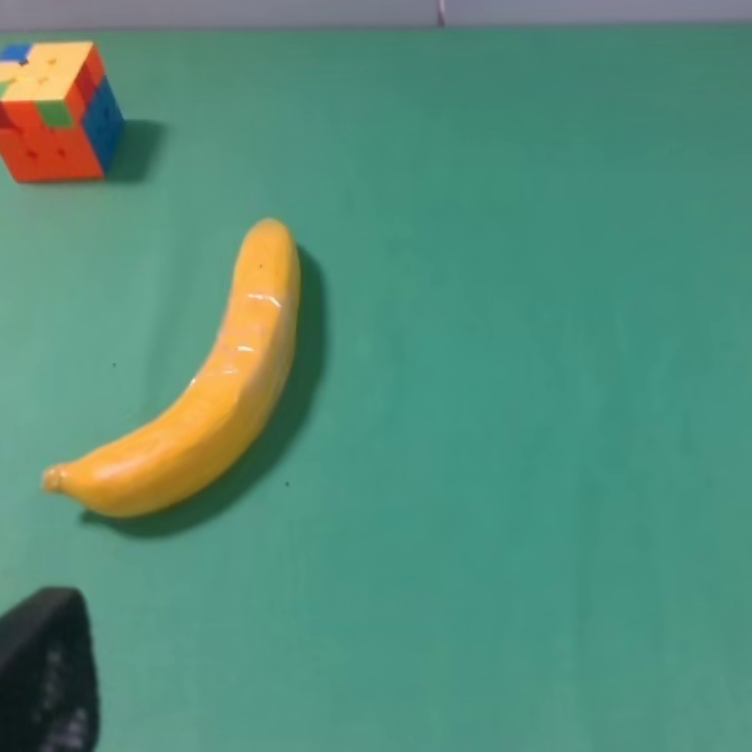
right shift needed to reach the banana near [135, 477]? No.
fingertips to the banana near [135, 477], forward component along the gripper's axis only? Looks like 258 millimeters.
